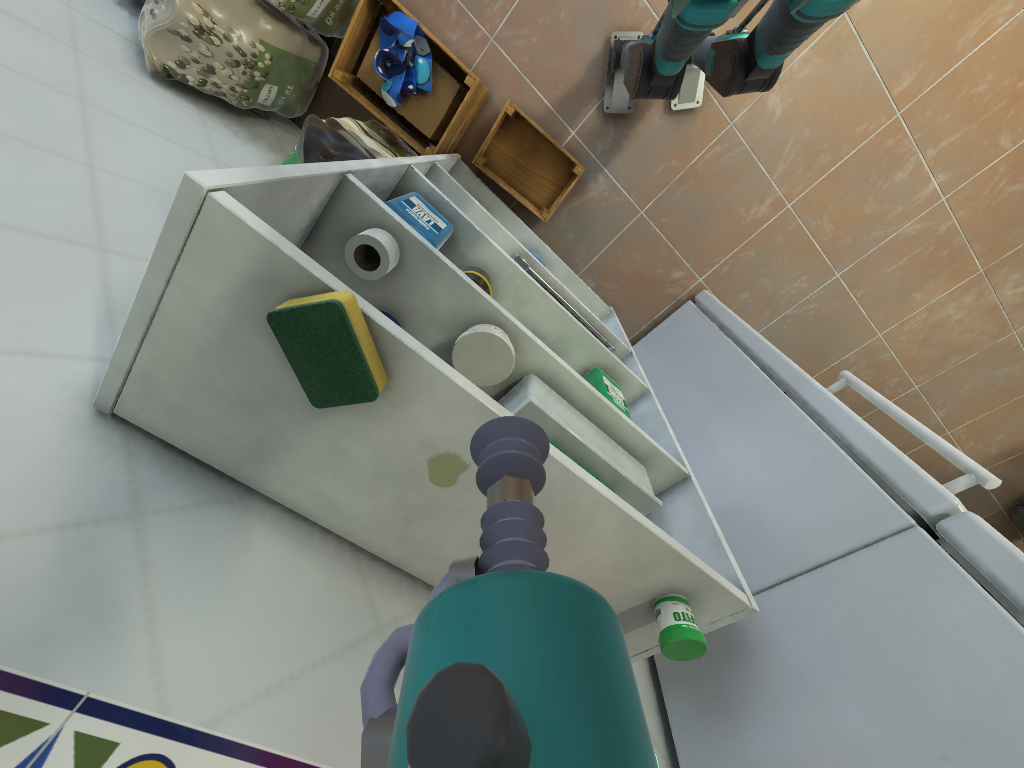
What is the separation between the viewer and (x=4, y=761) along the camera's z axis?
0.259 metres

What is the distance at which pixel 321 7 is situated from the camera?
0.960 meters

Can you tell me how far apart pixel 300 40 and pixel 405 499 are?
1252 millimetres

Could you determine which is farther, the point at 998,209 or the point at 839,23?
the point at 998,209

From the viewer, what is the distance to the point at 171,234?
1.036ft

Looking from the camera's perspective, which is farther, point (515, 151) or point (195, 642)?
point (515, 151)

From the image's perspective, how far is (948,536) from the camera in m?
0.571

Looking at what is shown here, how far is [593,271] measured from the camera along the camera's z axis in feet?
4.911

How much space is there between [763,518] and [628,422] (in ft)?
1.213

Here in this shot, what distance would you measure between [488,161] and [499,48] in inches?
11.69

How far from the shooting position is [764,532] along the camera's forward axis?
0.766 meters

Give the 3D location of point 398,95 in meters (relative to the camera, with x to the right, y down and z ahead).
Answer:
(-0.303, -0.770, 1.049)

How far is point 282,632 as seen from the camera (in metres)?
0.407

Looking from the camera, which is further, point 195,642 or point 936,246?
point 936,246

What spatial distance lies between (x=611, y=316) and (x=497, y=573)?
1.489 meters

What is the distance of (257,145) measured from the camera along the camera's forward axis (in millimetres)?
1031

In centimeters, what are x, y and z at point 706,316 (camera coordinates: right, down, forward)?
(67.1, -23.3, 135.5)

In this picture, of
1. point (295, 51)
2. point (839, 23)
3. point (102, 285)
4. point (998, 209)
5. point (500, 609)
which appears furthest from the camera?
point (998, 209)

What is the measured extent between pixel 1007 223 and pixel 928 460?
109.5 cm

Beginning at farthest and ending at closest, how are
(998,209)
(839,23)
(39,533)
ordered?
(998,209)
(839,23)
(39,533)

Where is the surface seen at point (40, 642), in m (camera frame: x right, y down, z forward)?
(-0.359, 0.197, 0.299)

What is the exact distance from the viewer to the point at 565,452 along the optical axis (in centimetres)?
60.9

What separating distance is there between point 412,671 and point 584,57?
1.528m
